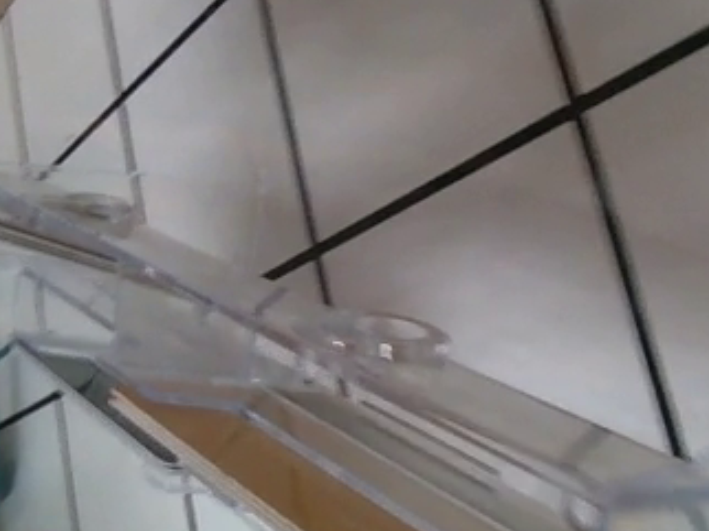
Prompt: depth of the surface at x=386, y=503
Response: roughly 112 mm

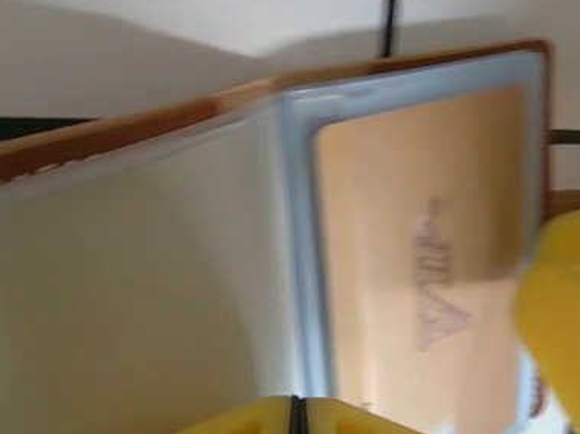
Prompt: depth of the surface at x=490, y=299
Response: roughly 137 mm

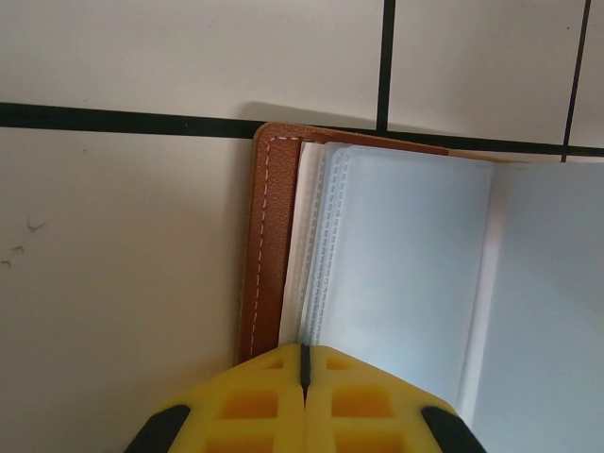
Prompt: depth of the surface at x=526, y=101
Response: roughly 132 mm

